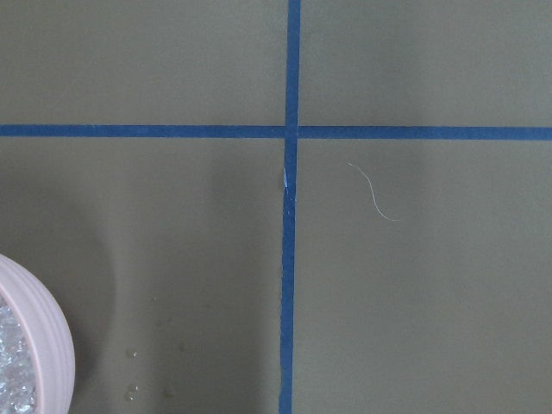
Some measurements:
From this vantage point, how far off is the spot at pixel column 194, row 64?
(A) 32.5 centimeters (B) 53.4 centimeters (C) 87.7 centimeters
A
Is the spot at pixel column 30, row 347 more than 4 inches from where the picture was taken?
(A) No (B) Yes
B
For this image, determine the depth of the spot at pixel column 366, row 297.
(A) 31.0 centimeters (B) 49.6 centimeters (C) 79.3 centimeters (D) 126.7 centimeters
A
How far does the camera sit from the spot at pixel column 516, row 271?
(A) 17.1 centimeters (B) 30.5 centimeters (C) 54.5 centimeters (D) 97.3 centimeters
B
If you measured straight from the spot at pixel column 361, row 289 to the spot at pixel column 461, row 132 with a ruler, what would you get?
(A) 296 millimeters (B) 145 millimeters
B
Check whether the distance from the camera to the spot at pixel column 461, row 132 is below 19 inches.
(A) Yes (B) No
A
